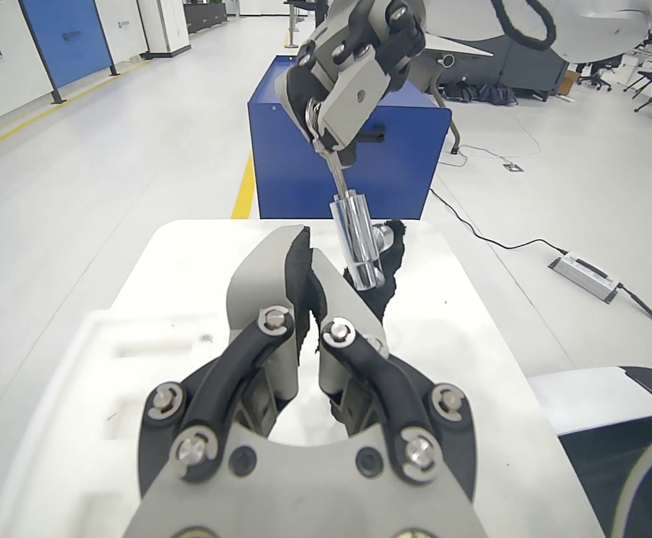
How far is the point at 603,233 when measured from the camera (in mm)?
1808

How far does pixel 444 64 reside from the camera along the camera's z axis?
199.1 cm

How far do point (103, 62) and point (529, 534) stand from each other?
569.9 centimetres

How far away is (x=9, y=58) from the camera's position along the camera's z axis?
2.330 metres

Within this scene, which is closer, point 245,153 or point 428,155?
point 428,155

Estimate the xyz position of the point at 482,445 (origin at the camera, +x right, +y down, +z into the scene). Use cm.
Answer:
(17.8, 20.0, 34.3)

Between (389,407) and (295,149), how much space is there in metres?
0.610

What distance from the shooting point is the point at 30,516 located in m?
0.229

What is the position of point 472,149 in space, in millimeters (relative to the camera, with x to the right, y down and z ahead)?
(1306, -1060, 2607)

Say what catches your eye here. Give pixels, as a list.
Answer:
- key [337,172]
- silver lock [358,246]

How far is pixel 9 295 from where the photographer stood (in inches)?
45.20

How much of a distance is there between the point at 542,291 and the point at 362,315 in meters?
1.662

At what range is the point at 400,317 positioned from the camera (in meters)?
0.471

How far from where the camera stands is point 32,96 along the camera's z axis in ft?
8.783

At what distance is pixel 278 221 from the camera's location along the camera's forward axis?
634mm

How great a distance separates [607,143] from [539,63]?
1.612 m

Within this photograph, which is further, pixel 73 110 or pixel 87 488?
pixel 73 110

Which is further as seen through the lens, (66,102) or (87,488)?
(66,102)
